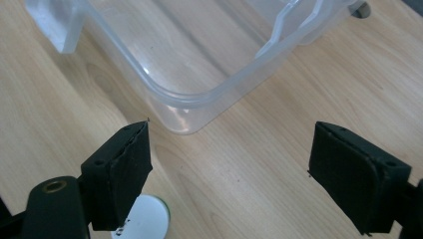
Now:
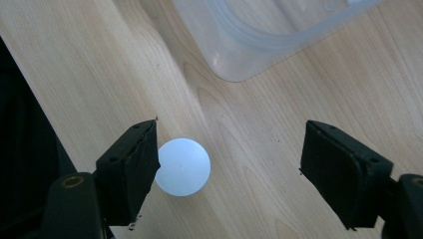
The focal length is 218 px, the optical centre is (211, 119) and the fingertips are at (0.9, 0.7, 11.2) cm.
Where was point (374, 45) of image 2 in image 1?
[301, 83]
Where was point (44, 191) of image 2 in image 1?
out of view
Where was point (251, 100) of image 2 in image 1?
[206, 147]
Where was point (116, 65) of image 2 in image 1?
[75, 138]
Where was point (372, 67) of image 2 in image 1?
[304, 101]
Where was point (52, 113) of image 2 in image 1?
[9, 196]
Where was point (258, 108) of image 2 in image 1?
[213, 153]
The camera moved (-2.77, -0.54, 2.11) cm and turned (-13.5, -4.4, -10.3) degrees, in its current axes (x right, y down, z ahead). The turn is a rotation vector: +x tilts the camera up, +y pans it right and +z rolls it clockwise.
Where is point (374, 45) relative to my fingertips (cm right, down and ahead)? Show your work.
In image 1: (301, 83)
Lens distortion: small
Corrected for the turn = (301, 83) rotated by (13.5, 4.4, 10.3) degrees = (338, 45)
Disparity in x = 338 − 374 = -36 px
Pixels from centre = 338 − 211 = 127 px
Depth = (focal length × move right − pixels from centre × move ahead) / disparity = (218 × (-2.77) − 127 × 2.11) / (-36) = (-603.86 − 267.97) / (-36) = -871.83 / (-36) = 24.2 cm
Right of the camera ≈ 18.4 cm
Down from the camera ≈ -8.3 cm
Offset = (right, down, depth) − fingertips = (18.4, -8.3, 24.2) − (0.9, 0.7, 11.2) = (17.5, -9.0, 13.0) cm
Is that point where the fingertips would close? no
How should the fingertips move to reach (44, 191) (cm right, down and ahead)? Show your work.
In image 1: out of view, so can't triangulate
Depth ≈ 25.0 cm
Right of the camera ≈ -19.4 cm
Down from the camera ≈ 8.4 cm
Offset = (right, down, depth) − fingertips = (-19.4, 8.4, 25.0) − (0.9, 0.7, 11.2) = (-20.3, 7.7, 13.8) cm
Is that point where the fingertips would close? no
